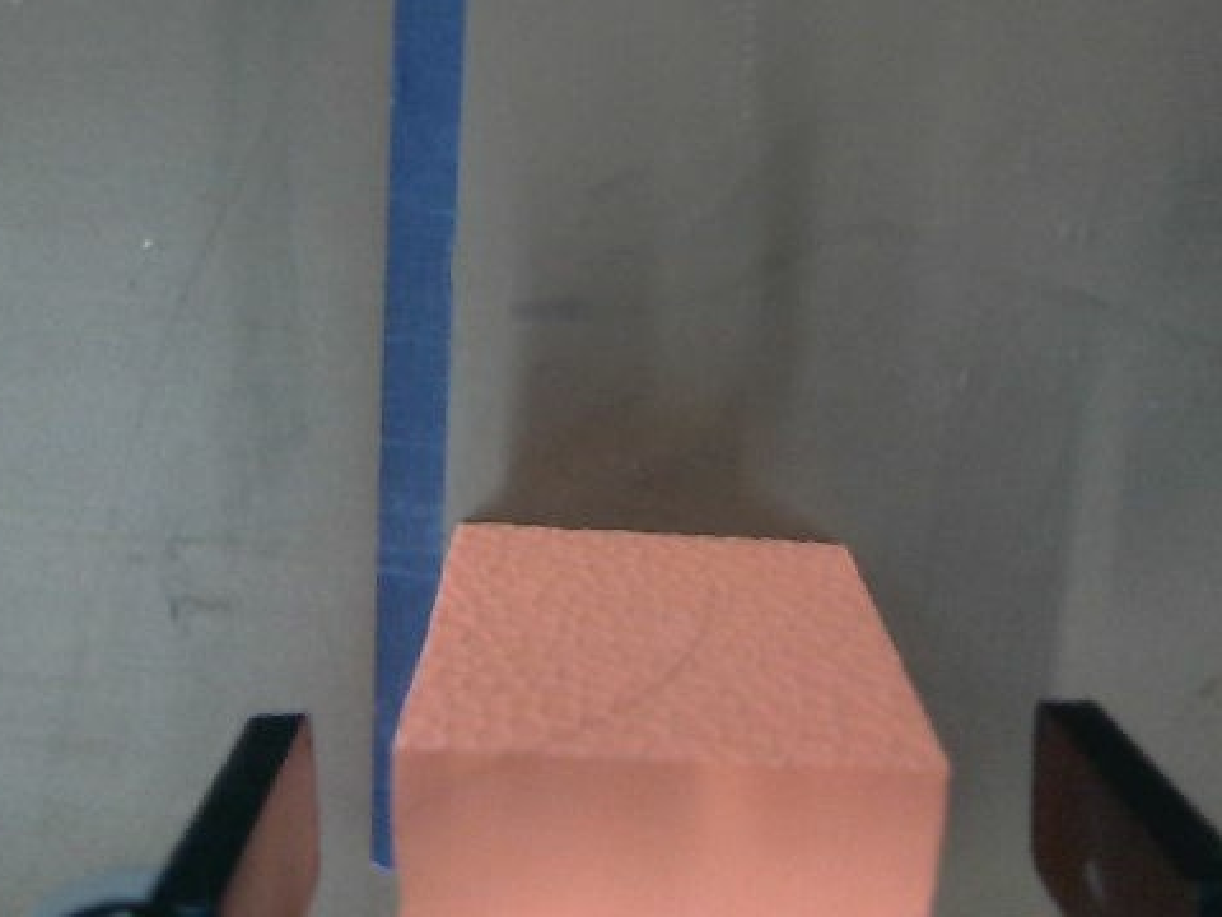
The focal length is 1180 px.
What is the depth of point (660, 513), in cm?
18.1
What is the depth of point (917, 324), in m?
0.174
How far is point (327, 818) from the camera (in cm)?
19.3
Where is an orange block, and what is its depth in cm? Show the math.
Location: (655, 724)
Endpoints: (403, 720), (925, 720)
Apparent size = 925 − 403 = 522 px
Actual size ≈ 5.8 cm
Depth = focal length × actual size ÷ apparent size = 1180 × 5.8 ÷ 522 = 13.1 cm
